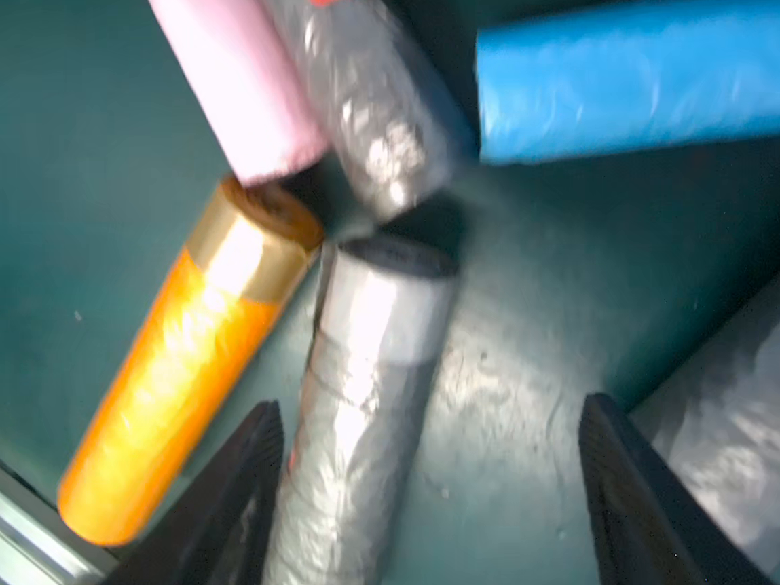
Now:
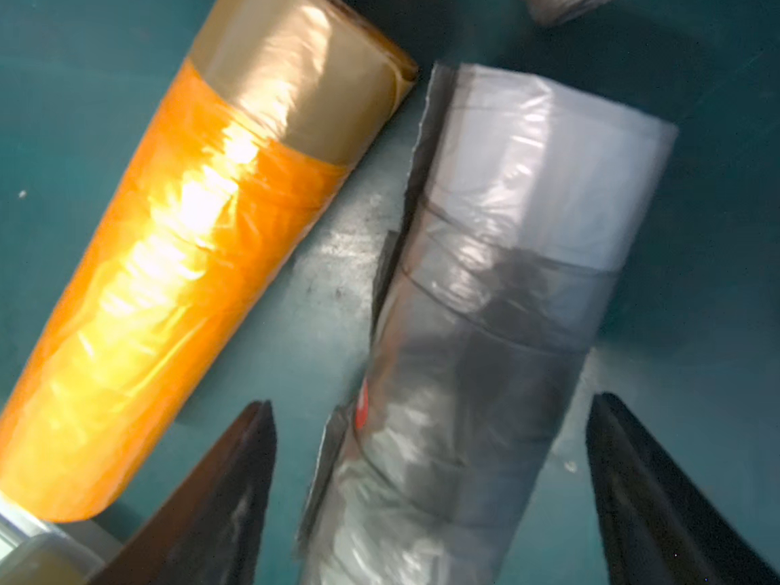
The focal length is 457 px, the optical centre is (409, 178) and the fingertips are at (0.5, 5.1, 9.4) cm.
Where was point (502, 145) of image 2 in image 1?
[353, 299]
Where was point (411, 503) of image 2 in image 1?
[317, 511]
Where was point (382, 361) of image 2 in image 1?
[302, 422]
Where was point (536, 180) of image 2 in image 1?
[374, 319]
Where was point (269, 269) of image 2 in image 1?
[237, 369]
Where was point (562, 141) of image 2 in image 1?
[383, 297]
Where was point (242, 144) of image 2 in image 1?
[217, 300]
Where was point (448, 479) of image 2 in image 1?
[336, 493]
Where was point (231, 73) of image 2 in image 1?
[210, 261]
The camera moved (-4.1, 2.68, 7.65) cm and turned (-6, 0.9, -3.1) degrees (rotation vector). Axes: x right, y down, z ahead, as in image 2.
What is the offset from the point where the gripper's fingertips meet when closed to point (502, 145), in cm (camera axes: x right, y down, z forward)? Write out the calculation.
Match in image 1: (353, 299)
Lens distortion: small
Without the rotation = (353, 299) rotated by (6, -0.9, 3.1) degrees = (342, 246)
Disparity in x = 342 - 502 = -160 px
Pixels from centre = 342 - 409 = -67 px
Depth = (focal length × move right - pixels from centre × move ahead) / disparity = (457 × (-4.1) - (-67) × 7.65) / (-160) = (-1873.7 - (-512.55)) / (-160) = -1361.15 / (-160) = 8.5 cm
Right of the camera = (x - centre x) × depth / focal length = (502 - 409) × 8.5 / 457 = 1.7 cm
Down from the camera = (y - centre y) × depth / focal length = (145 - 178) × 8.5 / 457 = -0.6 cm
Offset = (right, down, depth) - fingertips = (1.7, -0.6, 8.5) - (0.5, 5.1, 9.4) = (1.2, -5.7, -0.9) cm
Is that point where the fingertips would close? no
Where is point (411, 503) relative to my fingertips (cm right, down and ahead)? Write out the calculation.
Match in image 1: (317, 511)
Lens distortion: small
Without the rotation = (317, 511) rotated by (6, -0.9, 3.1) degrees = (300, 439)
Disparity in x = 300 - 411 = -111 px
Pixels from centre = 300 - 409 = -109 px
Depth = (focal length × move right - pixels from centre × move ahead) / disparity = (457 × (-4.1) - (-109) × 7.65) / (-111) = (-1873.7 - (-833.85)) / (-111) = -1039.85 / (-111) = 9.4 cm
Right of the camera ≈ 0.1 cm
Down from the camera ≈ 6.2 cm
Offset = (right, down, depth) - fingertips = (0.1, 6.2, 9.4) - (0.5, 5.1, 9.4) = (-0.4, 1.1, 0.0) cm
Is that point where the fingertips would close? yes
